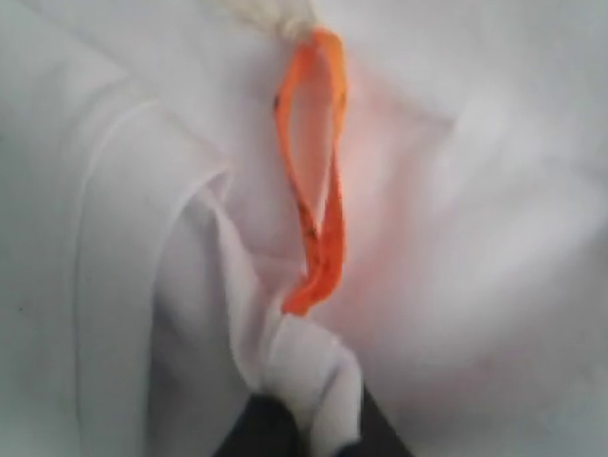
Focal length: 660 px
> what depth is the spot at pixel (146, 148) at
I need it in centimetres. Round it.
It's roughly 15 centimetres from the lens.
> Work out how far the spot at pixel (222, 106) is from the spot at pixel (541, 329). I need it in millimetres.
Estimated: 79 millimetres.
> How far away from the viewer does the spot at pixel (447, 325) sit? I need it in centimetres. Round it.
Roughly 13 centimetres from the viewpoint.
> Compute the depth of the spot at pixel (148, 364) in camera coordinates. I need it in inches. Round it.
Somewhere near 6 inches.
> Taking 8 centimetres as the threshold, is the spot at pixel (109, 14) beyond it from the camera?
yes
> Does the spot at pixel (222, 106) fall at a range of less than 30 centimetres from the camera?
yes
